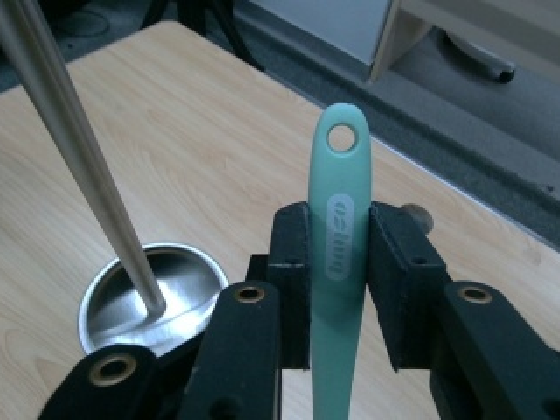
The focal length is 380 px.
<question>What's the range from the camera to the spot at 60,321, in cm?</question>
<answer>Somewhere near 38.1 centimeters.</answer>
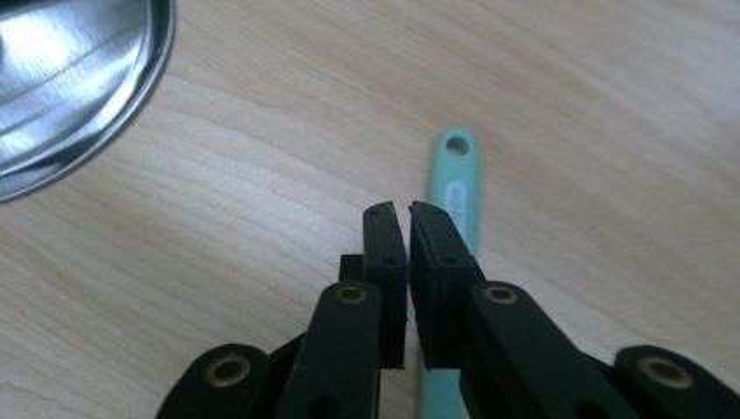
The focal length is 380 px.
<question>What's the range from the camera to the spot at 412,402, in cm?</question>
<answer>Somewhere near 11.6 centimeters.</answer>
